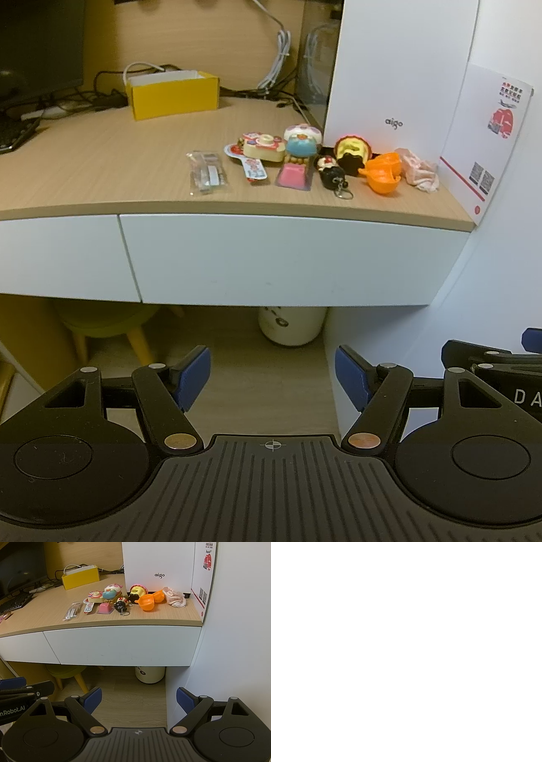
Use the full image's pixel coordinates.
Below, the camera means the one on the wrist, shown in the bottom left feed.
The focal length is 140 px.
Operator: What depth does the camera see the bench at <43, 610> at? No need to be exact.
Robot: Approximately 46 cm.
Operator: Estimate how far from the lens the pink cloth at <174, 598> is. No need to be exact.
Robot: The depth is 35 cm.
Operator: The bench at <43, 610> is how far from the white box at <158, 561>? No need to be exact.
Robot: approx 46 cm
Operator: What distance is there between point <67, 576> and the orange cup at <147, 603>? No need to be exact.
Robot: It comes to 49 cm.
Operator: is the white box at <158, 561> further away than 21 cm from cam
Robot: Yep.
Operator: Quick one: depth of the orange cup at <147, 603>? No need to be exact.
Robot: Maybe 35 cm.
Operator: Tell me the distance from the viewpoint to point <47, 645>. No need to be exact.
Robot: Point <47, 645> sits about 41 cm away.
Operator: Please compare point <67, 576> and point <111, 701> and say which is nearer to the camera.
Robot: Looks like point <67, 576>.
